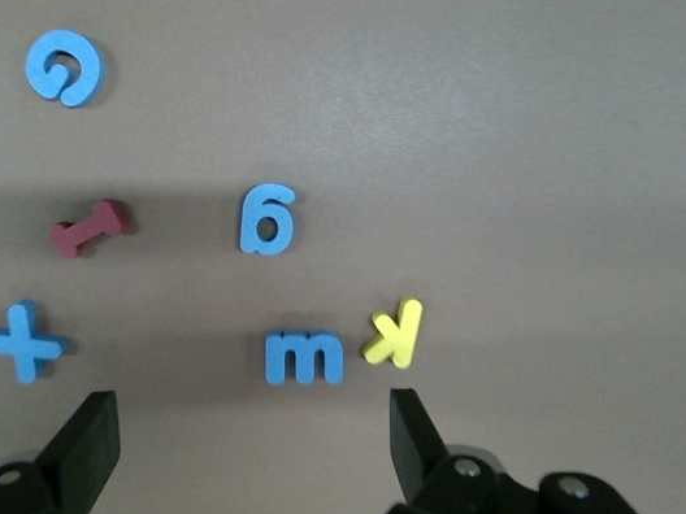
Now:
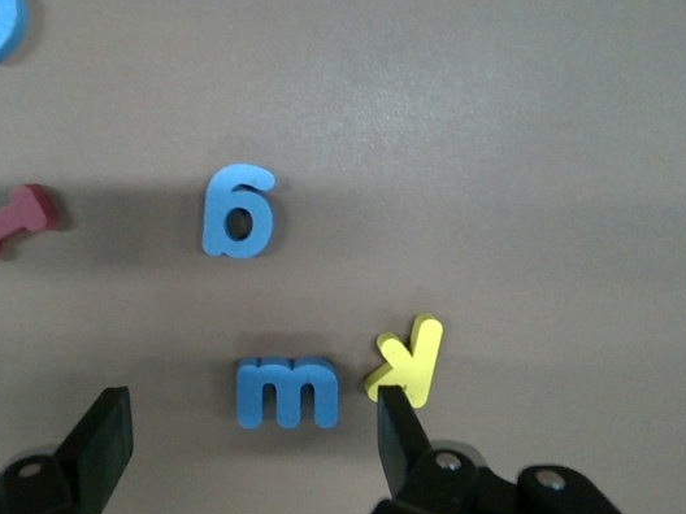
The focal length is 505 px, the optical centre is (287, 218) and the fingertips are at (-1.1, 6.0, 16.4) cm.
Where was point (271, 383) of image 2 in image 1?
[291, 349]
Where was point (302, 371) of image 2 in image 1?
[315, 341]
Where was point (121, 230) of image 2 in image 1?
[176, 234]
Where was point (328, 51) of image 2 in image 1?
[334, 97]
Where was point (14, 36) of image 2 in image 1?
[97, 88]
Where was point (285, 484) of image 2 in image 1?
[302, 427]
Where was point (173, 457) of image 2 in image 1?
[216, 407]
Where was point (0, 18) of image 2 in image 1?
[87, 75]
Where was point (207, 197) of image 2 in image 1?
[243, 209]
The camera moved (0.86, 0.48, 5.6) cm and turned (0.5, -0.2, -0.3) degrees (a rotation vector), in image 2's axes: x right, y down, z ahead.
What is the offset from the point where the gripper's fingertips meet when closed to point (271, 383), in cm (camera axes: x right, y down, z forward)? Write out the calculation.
Match in image 1: (291, 349)
Lens distortion: small
Without the rotation = (291, 349) rotated by (-0.5, 0.2, 0.3) degrees = (292, 354)
Shift in y = 354 - 383 = -29 px
Pixels from centre = 354 - 218 = 136 px
Depth = (focal length * move down - pixels from centre * move ahead) / shift = (505 * 0.48 - 136 * 5.6) / (-29) = (242.4 - 761.6) / (-29) = -519.2 / (-29) = 17.9 cm
Right of the camera = (x - centre x) * depth / focal length = (271 - 287) * 17.9 / 505 = -0.6 cm
Down from the camera = (y - centre y) * depth / focal length = (383 - 218) * 17.9 / 505 = 5.8 cm
Offset = (right, down, depth) - fingertips = (-0.6, 5.8, 17.9) - (-1.1, 6.0, 16.4) = (0.5, -0.2, 1.5) cm
Is that point where the fingertips would close? no
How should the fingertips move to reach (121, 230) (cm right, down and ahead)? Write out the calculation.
Match in image 1: (176, 234)
Lens distortion: small
Without the rotation = (176, 234) rotated by (-0.5, 0.2, 0.3) degrees = (178, 238)
Shift in x = 178 - 121 = 57 px
Pixels from centre = 178 - 287 = -109 px
Depth = (focal length * move right - pixels from centre * move ahead) / shift = (505 * 0.86 - (-109) * 5.6) / 57 = (434.3 - (-610.4)) / 57 = 1044.7 / 57 = 18.3 cm
Right of the camera = (x - centre x) * depth / focal length = (121 - 287) * 18.3 / 505 = -6.0 cm
Down from the camera = (y - centre y) * depth / focal length = (230 - 218) * 18.3 / 505 = 0.4 cm
Offset = (right, down, depth) - fingertips = (-6.0, 0.4, 18.3) - (-1.1, 6.0, 16.4) = (-4.9, -5.6, 1.9) cm
Is that point where the fingertips would close? no
